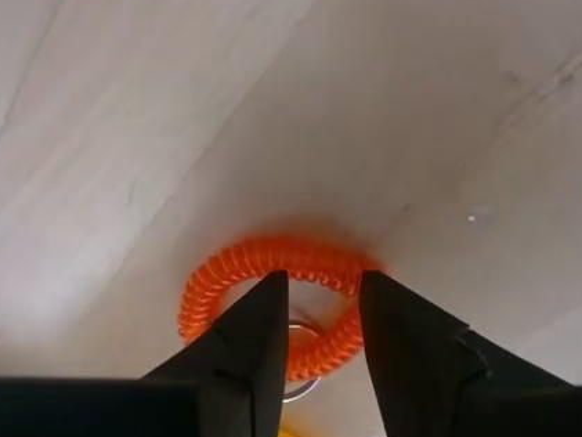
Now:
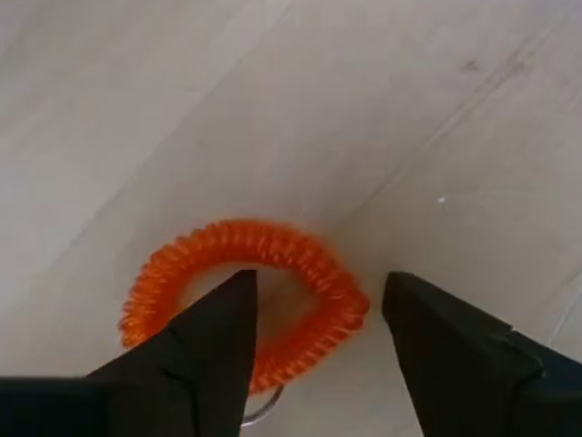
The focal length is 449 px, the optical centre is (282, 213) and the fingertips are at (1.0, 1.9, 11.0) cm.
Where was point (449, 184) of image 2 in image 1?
[481, 201]
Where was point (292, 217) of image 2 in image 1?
[326, 229]
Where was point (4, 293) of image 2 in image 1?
[82, 292]
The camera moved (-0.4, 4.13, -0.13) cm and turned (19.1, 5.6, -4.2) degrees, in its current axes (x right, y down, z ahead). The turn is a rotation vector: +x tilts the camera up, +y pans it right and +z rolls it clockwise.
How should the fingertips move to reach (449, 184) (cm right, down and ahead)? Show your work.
Same point in image 1: (481, 201)
Lens distortion: small
Corrected for the turn = (481, 201) rotated by (-19.1, -5.6, 4.2) degrees = (434, 366)
Parallax in y = 366 - 184 = 182 px
Pixels from centre = 366 - 213 = 153 px
Depth = (focal length * move down - pixels from centre * move ahead) / parallax = (449 * 4.13 - 153 * (-0.13)) / 182 = (1854.37 - (-19.89)) / 182 = 1874.26 / 182 = 10.3 cm
Right of the camera = (x - centre x) * depth / focal length = (449 - 282) * 10.3 / 449 = 3.8 cm
Down from the camera = (y - centre y) * depth / focal length = (184 - 213) * 10.3 / 449 = -0.7 cm
From the fingertips = (right, down, depth) - fingertips = (3.8, -0.7, 10.3) - (1.0, 1.9, 11.0) = (2.8, -2.6, -0.7) cm
Would the fingertips close on that exact spot? no
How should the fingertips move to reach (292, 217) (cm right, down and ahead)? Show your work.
Same point in image 1: (326, 229)
Lens distortion: small
Corrected for the turn = (326, 229) rotated by (-19.1, -5.6, 4.2) degrees = (276, 388)
Parallax in y = 388 - 217 = 171 px
Pixels from centre = 388 - 213 = 175 px
Depth = (focal length * move down - pixels from centre * move ahead) / parallax = (449 * 4.13 - 175 * (-0.13)) / 171 = (1854.37 - (-22.75)) / 171 = 1877.12 / 171 = 11.0 cm
Right of the camera = (x - centre x) * depth / focal length = (292 - 282) * 11.0 / 449 = 0.2 cm
Down from the camera = (y - centre y) * depth / focal length = (217 - 213) * 11.0 / 449 = 0.1 cm
From the fingertips = (right, down, depth) - fingertips = (0.2, 0.1, 11.0) - (1.0, 1.9, 11.0) = (-0.8, -1.8, 0.0) cm
Would the fingertips close on that exact spot? maybe
